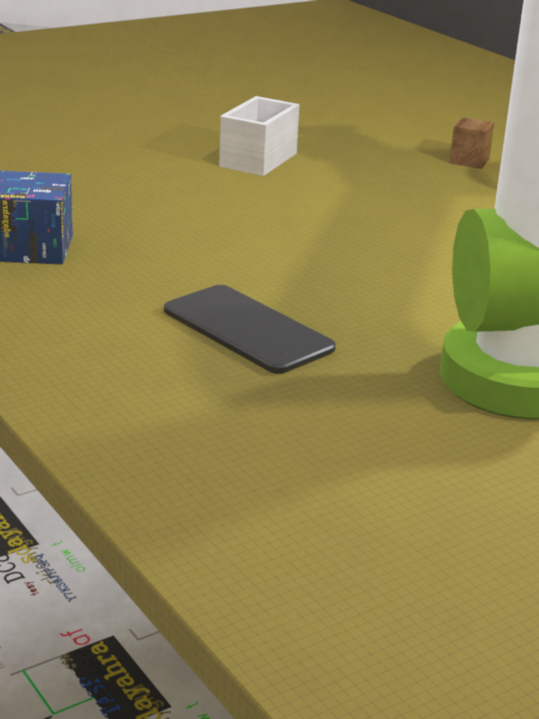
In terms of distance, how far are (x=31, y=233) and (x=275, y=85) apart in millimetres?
678

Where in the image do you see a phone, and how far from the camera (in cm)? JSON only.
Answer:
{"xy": [250, 328], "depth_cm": 110.9}

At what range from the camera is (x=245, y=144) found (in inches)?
57.58

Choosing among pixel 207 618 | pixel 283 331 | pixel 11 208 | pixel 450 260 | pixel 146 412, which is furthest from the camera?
pixel 450 260

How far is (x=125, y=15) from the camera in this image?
4.34 m

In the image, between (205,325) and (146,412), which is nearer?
(146,412)

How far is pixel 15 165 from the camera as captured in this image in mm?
1461

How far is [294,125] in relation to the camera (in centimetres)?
151.6

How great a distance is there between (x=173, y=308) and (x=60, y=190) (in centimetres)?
18.0

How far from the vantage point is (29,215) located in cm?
120.3

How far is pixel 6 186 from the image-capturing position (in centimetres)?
122.0

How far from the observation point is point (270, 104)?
5.003ft

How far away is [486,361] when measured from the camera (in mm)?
1019

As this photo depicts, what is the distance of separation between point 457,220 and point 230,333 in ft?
1.26

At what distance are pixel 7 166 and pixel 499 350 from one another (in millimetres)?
685

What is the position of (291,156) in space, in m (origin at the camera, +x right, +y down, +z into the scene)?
(0.026, -0.242, 1.531)

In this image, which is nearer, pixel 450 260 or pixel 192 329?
pixel 192 329

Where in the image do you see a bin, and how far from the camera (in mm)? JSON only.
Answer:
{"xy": [257, 137], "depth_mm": 1453}

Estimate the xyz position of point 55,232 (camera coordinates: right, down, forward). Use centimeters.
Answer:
(-20.2, -12.0, 121.1)
